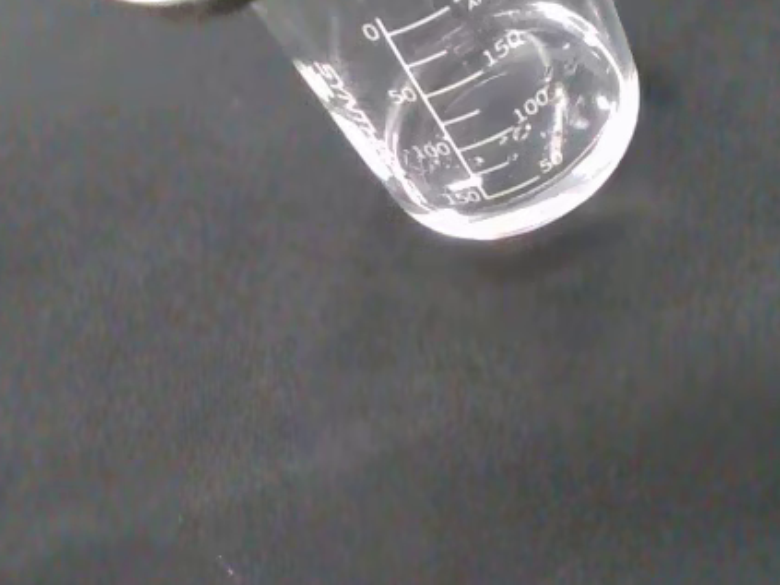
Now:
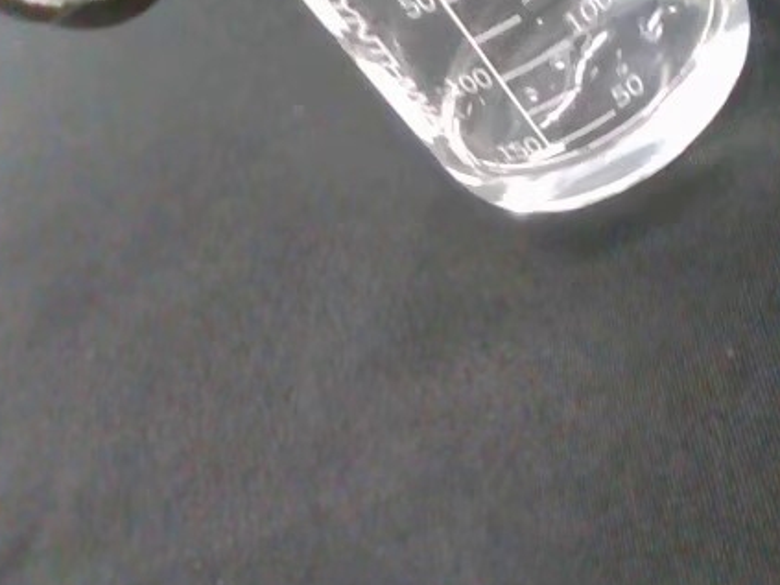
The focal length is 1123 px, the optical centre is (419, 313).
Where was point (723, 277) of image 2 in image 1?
[615, 314]
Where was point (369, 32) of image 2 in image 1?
[356, 106]
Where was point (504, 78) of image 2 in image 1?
[460, 149]
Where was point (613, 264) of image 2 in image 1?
[528, 292]
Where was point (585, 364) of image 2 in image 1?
[508, 373]
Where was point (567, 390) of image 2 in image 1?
[493, 393]
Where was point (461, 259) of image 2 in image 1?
[400, 271]
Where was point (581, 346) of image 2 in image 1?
[504, 358]
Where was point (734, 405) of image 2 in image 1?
[623, 417]
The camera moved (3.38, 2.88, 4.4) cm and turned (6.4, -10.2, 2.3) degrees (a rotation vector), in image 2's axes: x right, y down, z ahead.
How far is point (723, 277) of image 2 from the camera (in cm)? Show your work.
Match in image 1: (615, 314)
Lens distortion: small
Without the rotation = (615, 314) rotated by (-6.4, 10.2, -2.3) degrees = (835, 431)
Shift in y = 431 − 277 = 154 px
Pixels from centre = 431 − 313 = 118 px
Depth = (focal length × move down − pixels from centre × move ahead) ÷ shift = (1123 × 2.88 − 118 × 4.4) ÷ 154 = (3234.24 − 519.2) ÷ 154 = 2715.04 ÷ 154 = 17.6 cm
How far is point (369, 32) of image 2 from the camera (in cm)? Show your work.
Match in image 1: (356, 106)
Lens distortion: small
Without the rotation = (356, 106) rotated by (-6.4, 10.2, -2.3) degrees = (551, 232)
Shift in y = 232 − 32 = 200 px
Pixels from centre = 232 − 313 = -81 px
Depth = (focal length × move down − pixels from centre × move ahead) ÷ shift = (1123 × 2.88 − (-81) × 4.4) ÷ 200 = (3234.24 − (-356.4)) ÷ 200 = 3590.64 ÷ 200 = 18.0 cm
